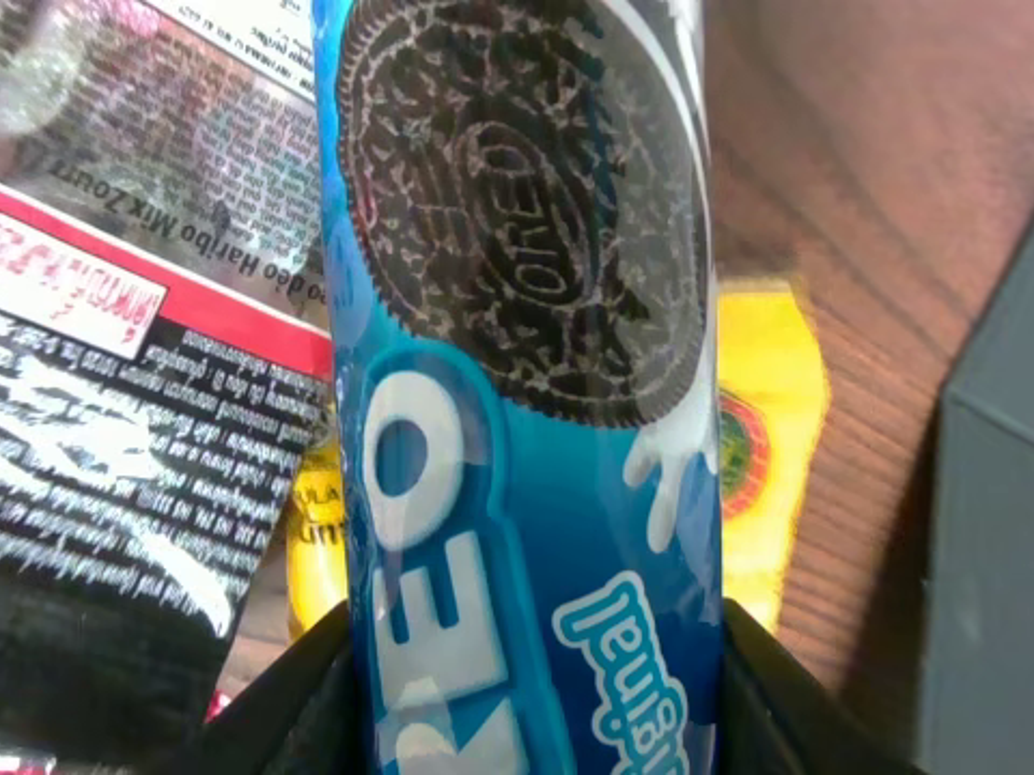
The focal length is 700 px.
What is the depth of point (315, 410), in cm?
11.3
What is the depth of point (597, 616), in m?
0.068
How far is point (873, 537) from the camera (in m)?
0.202
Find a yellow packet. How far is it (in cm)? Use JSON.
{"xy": [772, 377], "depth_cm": 14.0}
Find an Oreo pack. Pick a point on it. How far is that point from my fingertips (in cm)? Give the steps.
Where the fingertips would meet: pixel (524, 636), depth ~ 9.5 cm
Oreo pack: pixel (513, 132), depth ~ 6.7 cm
Forward = object depth - fingertip depth = 6.7 - 9.5 = -2.8 cm
Right of the fingertips ~ -0.1 cm
Down from the fingertips ~ -5.8 cm
Total distance = sqrt(forward**2 + right**2 + down**2) = sqrt((-2.8)**2 + (-0.1)**2 + (-5.8)**2) = 6.4 cm
